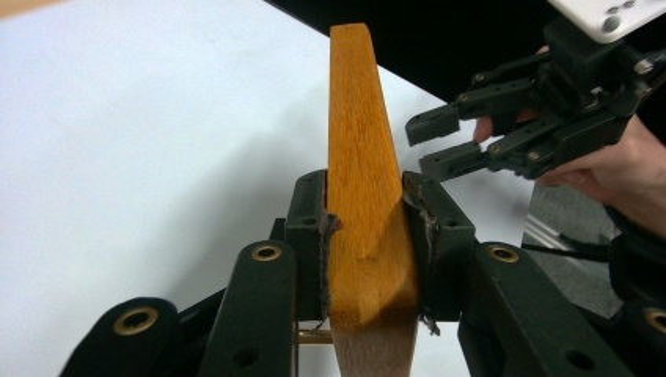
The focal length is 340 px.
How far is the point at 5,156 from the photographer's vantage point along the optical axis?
234mm

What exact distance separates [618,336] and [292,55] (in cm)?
38.3

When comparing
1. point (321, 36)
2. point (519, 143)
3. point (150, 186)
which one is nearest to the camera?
point (519, 143)

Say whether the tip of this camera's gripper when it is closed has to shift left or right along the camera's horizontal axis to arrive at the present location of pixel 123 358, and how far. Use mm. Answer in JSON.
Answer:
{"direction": "left", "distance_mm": 41}

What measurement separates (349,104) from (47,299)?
0.665 ft

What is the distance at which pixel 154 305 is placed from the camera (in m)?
0.061

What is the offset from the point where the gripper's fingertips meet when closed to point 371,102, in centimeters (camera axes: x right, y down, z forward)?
(0.7, -4.5, 3.6)

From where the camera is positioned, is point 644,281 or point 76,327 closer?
point 76,327

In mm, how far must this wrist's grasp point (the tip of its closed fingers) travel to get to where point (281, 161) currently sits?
193

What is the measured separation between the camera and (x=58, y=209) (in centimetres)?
22.4

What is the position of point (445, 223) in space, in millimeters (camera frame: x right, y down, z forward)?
(25, 8, 77)

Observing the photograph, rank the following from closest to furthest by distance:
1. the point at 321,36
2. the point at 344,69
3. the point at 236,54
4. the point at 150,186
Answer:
the point at 344,69, the point at 150,186, the point at 236,54, the point at 321,36

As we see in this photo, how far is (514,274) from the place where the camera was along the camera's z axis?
65mm

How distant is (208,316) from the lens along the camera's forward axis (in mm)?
69

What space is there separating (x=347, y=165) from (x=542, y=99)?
19.1cm

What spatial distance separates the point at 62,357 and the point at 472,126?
0.410m

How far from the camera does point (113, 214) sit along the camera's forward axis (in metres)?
0.231

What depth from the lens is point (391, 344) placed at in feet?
0.281

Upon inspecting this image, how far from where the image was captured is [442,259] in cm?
7.6

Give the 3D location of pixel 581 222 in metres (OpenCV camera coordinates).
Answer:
(0.978, 0.131, 1.330)

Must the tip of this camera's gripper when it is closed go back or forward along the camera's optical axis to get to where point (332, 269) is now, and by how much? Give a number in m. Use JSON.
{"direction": "back", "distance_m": 0.033}

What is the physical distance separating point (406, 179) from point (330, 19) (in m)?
0.422

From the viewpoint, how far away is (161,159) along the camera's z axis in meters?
0.265

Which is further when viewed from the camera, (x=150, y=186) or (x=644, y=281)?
(x=644, y=281)

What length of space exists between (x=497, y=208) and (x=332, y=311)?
0.984 feet

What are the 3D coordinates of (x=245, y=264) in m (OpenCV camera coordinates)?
(-0.018, 0.015, 0.069)
